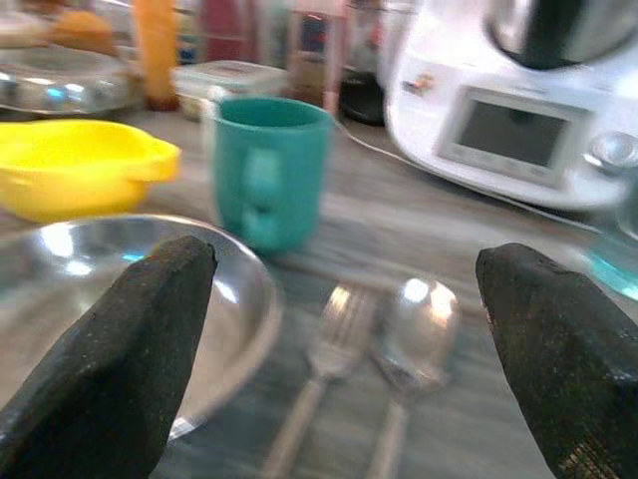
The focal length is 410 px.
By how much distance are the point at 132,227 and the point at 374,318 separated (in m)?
0.158

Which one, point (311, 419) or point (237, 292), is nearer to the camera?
point (311, 419)

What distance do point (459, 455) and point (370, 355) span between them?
0.060 m

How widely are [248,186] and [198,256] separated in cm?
14.6

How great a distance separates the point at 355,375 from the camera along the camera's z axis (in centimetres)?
20.0

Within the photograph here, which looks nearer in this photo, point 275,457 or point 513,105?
point 275,457

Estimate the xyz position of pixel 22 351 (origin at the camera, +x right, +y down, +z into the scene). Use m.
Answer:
(-0.139, 0.056, 0.192)

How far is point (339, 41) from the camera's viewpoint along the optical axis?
57.2 centimetres

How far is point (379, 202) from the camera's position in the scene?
0.388 meters

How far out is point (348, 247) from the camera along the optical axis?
0.307 metres

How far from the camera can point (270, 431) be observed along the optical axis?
0.559 ft

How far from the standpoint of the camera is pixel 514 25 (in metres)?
0.416

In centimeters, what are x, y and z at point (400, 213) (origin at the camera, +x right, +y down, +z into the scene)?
(7.6, -1.9, 37.3)

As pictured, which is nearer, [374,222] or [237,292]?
[237,292]

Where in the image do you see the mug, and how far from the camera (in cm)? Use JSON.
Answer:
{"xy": [268, 171], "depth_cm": 22.4}

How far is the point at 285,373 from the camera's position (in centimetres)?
19.7

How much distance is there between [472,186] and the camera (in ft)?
1.366
